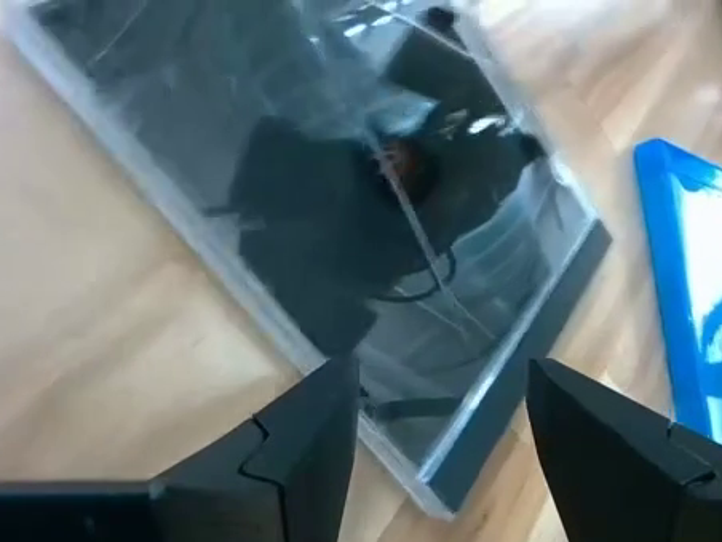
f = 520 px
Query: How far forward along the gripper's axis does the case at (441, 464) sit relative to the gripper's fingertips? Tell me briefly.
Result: Approximately 0.9 in.
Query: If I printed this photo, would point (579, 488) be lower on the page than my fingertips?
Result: Yes.
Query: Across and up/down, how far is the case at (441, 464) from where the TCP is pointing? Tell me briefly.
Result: 0.0 in to the left and 1.5 in down, roughly.
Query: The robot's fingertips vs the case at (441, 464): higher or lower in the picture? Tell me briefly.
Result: The robot's fingertips are higher in the picture.
